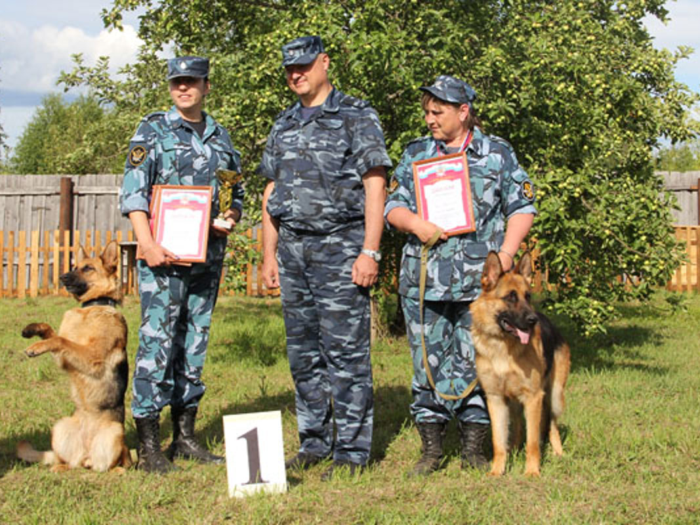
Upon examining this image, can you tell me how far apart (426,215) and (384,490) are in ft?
5.07

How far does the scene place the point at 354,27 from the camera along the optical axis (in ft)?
22.4

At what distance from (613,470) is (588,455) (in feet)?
1.19

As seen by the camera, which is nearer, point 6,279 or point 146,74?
point 146,74

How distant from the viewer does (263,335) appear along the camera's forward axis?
910cm

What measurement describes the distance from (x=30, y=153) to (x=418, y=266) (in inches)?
1441

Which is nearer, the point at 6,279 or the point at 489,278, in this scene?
the point at 489,278

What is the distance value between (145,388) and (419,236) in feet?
6.03

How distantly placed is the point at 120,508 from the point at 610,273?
526 centimetres

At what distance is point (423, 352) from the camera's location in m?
4.14

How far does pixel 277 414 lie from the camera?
3690 mm

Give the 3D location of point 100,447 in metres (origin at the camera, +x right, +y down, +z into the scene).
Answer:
(-1.48, 1.09, 4.15)

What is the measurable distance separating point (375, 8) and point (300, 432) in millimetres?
4227

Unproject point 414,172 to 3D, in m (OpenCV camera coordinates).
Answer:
(0.37, -0.52, 4.12)

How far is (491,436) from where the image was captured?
189 inches

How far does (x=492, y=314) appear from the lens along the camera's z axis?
4.04 metres

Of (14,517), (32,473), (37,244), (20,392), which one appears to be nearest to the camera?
(14,517)

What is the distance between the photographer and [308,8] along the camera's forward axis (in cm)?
719

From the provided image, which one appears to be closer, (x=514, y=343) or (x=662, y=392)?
(x=514, y=343)

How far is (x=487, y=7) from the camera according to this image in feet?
25.9

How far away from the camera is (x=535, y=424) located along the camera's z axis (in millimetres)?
4124

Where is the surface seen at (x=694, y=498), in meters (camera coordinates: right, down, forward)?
(1.77, 1.21, 3.66)

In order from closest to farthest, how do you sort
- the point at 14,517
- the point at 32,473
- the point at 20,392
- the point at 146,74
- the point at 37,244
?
1. the point at 14,517
2. the point at 32,473
3. the point at 20,392
4. the point at 146,74
5. the point at 37,244
